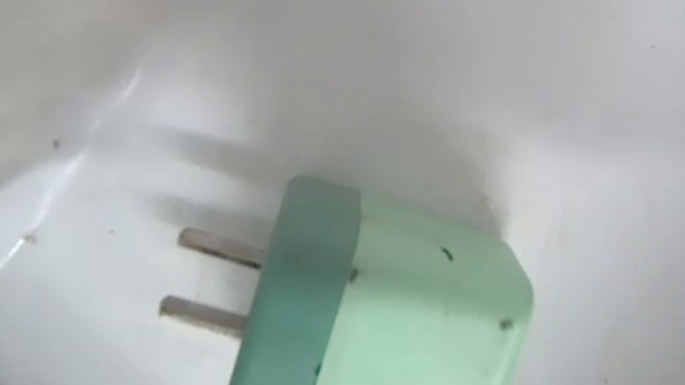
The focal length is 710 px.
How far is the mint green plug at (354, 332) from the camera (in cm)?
11.7
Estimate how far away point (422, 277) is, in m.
0.12
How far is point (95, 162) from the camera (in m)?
0.14
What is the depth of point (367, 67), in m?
0.14
